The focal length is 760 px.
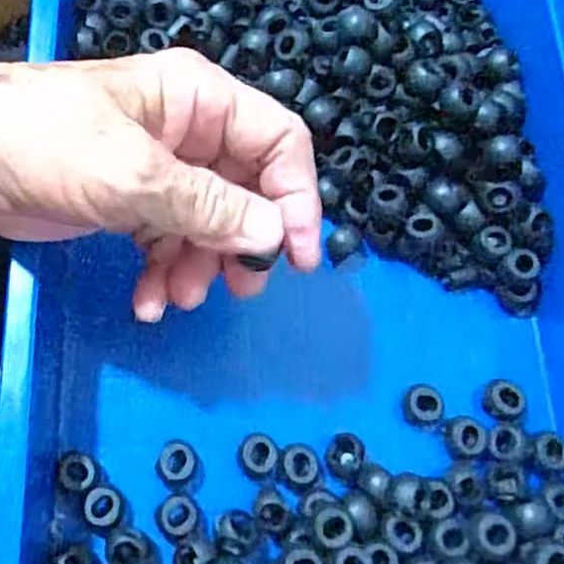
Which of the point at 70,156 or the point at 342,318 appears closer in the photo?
the point at 70,156

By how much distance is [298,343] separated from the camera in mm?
357

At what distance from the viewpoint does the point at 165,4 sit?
355mm

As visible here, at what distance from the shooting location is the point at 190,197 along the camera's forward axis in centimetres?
24.5

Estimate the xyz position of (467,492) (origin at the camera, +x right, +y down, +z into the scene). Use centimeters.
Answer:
(7.4, 8.4, 34.2)

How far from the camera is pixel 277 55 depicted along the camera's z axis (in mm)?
352

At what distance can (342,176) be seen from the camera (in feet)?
1.175

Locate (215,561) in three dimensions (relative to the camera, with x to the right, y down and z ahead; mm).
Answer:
(-27, 106, 311)

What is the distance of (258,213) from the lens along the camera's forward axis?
262 millimetres

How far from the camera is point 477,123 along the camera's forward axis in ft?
1.162

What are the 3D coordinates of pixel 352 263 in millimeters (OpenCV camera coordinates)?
(32, -10, 369)

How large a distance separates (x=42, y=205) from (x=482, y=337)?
0.223 m

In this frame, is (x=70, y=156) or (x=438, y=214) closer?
(x=70, y=156)

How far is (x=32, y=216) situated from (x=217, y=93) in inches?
3.01

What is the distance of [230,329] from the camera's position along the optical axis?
0.348 m

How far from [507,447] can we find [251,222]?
16.0cm

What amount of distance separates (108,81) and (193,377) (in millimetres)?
151

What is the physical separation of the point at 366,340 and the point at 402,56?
132 millimetres

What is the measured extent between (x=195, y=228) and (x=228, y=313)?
0.102 m

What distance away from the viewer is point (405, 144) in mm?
352
